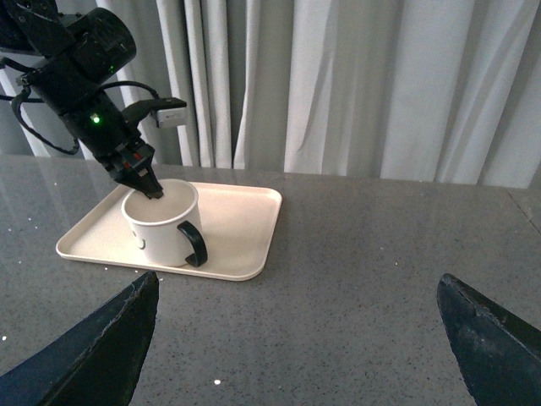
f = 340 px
If a pan meant to centre the mug went the right way but far too far, which edge of the view would the mug drift toward, right or left? Right
Which side of the mug do I nudge, right or left, so it ends up closer to the middle of the image? Left
